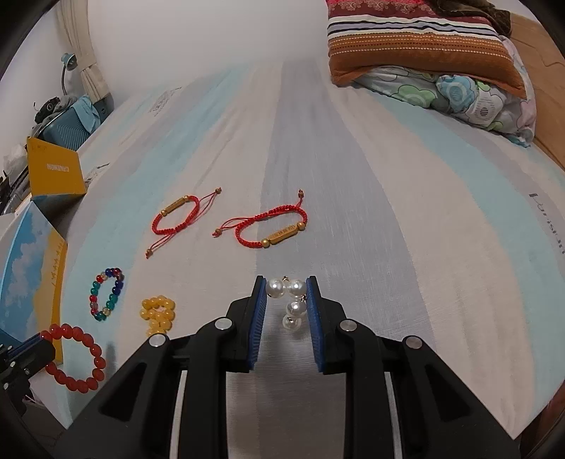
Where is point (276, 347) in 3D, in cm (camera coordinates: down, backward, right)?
(9.0, -15.0, -0.9)

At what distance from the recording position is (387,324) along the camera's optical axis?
0.152 metres

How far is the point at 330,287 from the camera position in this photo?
17.8 centimetres

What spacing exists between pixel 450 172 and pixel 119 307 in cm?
48.6

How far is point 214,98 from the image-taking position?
615 mm

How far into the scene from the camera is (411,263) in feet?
0.599

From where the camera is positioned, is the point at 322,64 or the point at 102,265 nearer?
the point at 102,265

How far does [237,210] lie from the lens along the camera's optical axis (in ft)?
0.801

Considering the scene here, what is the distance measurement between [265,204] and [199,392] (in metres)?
0.215

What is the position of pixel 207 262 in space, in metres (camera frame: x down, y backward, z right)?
(0.032, -0.202, -0.080)

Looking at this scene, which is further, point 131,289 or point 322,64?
point 322,64

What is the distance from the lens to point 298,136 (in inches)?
14.26

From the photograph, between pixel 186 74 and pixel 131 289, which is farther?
pixel 186 74

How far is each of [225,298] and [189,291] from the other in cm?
3.8

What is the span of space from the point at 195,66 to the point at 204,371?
1.238 meters

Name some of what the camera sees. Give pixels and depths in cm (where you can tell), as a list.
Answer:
- bed (353, 177): 27.0 cm
- teal suitcase (71, 120)
- striped pillow (417, 46)
- gooseneck lamp (69, 67)
- tied curtain (88, 71)
- floral quilt (477, 102)

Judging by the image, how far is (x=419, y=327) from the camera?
0.145 metres

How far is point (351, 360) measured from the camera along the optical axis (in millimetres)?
62
